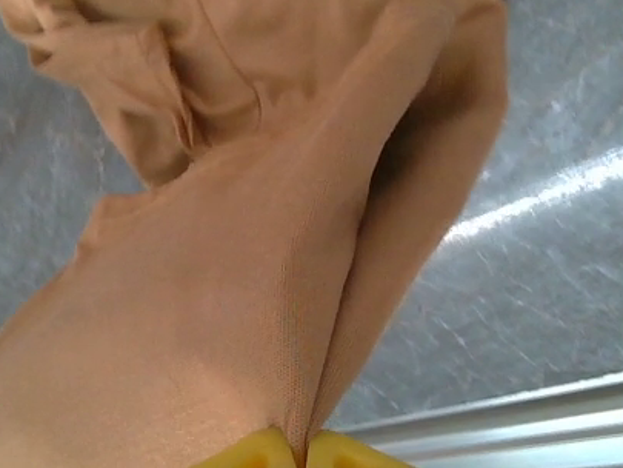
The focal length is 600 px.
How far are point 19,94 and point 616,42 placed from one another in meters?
0.32

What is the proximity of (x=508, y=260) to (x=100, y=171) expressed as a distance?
0.797 ft

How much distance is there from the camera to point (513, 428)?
34.8cm

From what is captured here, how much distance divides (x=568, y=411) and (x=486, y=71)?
0.647 ft

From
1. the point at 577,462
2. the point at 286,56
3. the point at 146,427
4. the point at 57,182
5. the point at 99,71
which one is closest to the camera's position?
the point at 146,427

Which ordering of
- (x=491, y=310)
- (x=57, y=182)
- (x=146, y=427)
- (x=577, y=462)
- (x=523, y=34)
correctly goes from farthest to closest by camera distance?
(x=57, y=182) → (x=577, y=462) → (x=491, y=310) → (x=523, y=34) → (x=146, y=427)

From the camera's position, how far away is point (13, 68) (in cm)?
34.9

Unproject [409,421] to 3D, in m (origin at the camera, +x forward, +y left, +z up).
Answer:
(0.381, -0.062, -0.118)

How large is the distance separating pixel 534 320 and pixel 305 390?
0.23 metres

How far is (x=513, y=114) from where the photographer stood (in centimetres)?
24.7

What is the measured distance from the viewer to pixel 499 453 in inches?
14.35

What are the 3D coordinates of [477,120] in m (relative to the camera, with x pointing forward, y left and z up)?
(0.224, -0.062, 0.042)

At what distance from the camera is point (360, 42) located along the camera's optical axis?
24.1cm

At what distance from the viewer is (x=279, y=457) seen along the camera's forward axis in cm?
8.0

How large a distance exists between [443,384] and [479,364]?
0.098 feet

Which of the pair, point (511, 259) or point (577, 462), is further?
point (577, 462)

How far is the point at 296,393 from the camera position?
10.3cm

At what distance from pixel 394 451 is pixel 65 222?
273 millimetres

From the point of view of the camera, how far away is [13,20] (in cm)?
29.1

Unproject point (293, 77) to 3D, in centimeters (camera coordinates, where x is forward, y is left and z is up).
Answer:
(26.3, 0.8, 6.8)

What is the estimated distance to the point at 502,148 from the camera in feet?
0.84

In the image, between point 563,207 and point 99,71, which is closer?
point 563,207

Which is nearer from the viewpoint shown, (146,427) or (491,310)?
(146,427)
